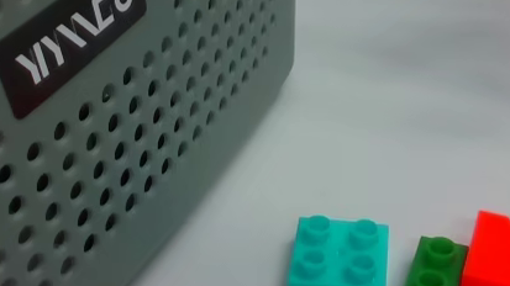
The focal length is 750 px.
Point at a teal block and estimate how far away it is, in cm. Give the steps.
Location: (340, 260)
Opposite edges: (291, 258), (387, 268)
Size in pixels = √((387 − 291)² + (268 − 258)²) = 97 px
Actual size ≈ 3.1 cm
Distance = focal length × actual size / size in pixels = 750 × 3.1 / 97 = 24.0 cm
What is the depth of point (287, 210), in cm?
28.7
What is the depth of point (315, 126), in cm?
33.0
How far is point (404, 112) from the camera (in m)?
0.332
